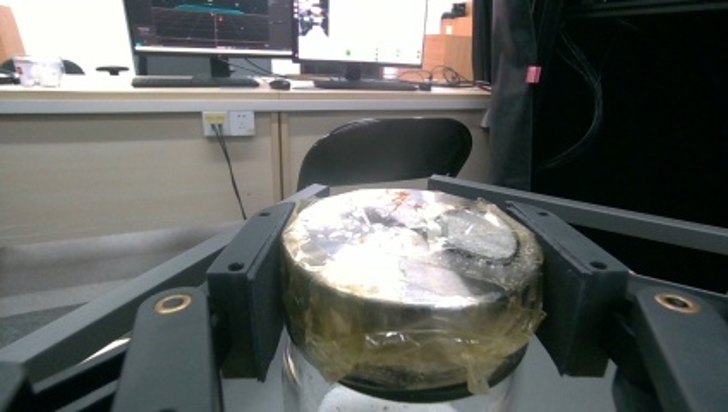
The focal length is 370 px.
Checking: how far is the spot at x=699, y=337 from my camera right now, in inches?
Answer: 2
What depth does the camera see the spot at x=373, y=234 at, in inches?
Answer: 3
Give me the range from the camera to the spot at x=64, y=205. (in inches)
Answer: 48
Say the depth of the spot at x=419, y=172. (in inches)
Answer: 38
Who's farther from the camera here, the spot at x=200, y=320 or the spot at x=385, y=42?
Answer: spot at x=385, y=42
